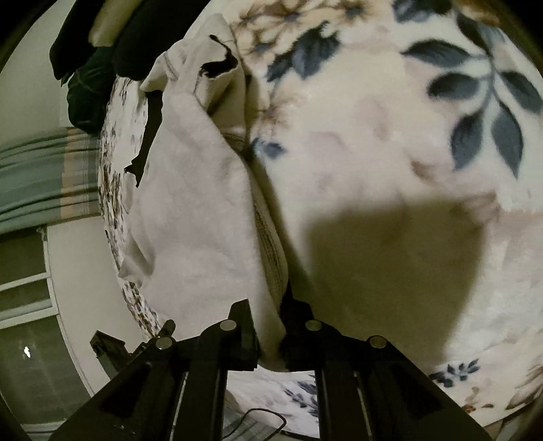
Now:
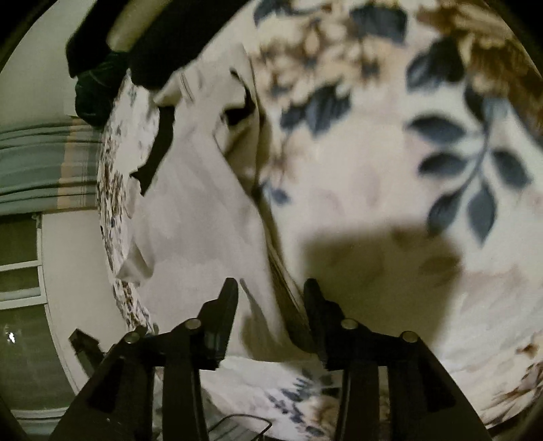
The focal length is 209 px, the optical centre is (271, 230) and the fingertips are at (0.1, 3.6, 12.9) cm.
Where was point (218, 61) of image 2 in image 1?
[197, 33]
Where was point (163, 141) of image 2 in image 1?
[152, 127]
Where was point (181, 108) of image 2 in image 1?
[167, 89]
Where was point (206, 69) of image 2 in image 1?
[188, 44]
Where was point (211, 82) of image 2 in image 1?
[192, 54]
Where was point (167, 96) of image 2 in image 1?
[153, 81]
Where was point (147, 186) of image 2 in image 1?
[141, 176]
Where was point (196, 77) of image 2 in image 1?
[178, 54]
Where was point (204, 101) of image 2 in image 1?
[187, 73]
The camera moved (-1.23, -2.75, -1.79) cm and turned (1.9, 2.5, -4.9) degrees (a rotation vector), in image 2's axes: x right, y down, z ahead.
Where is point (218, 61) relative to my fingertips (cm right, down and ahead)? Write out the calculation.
Same point in image 1: (197, 33)
Lens distortion: too large to triangulate
Depth ≈ 14.9 cm
Right of the camera ≈ -5.2 cm
Down from the camera ≈ -16.5 cm
From the fingertips = (right, down, depth) − fingertips = (-5.2, -16.5, 14.9) − (0.1, 3.6, 12.9) = (-5.3, -20.1, 2.0) cm
Between the fingers? no
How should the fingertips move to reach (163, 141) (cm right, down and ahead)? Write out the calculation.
Same point in image 1: (152, 127)
Lens distortion: too large to triangulate
Depth ≈ 24.3 cm
Right of the camera ≈ -15.1 cm
Down from the camera ≈ -12.3 cm
From the fingertips = (right, down, depth) − fingertips = (-15.1, -12.3, 24.3) − (0.1, 3.6, 12.9) = (-15.2, -15.9, 11.4) cm
Between the fingers? no
